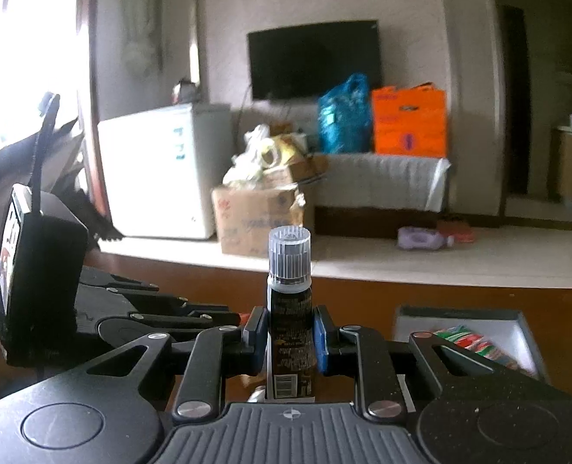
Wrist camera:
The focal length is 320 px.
Question: Work out which of the surface at [216, 68] and the surface at [190, 124] is closer to the camera. Answer in a sentence.
Answer: It looks like the surface at [190, 124] is nearer.

Question: 5ft — is the surface at [123, 46] closer than that to the camera? Write 1 for yes and 0 for no.
Answer: 0

Question: How far apart, point to point, are the surface at [190, 124] and the surface at [216, 68]? Answer in a sentence.
Answer: They're about 2.7ft apart.

Question: Give me the direct distance from the surface at [123, 46] to the surface at [320, 259]. Answer in a sentence.
Answer: It's about 7.3ft.

Question: What's the range from the camera to the surface at [360, 15]? Tell me briefly.
Answer: 6.1ft.

Question: For this image, is the camera closer to the surface at [248, 85] or not, when compared with the surface at [320, 259]? Write 1 for yes and 0 for no.
Answer: 0

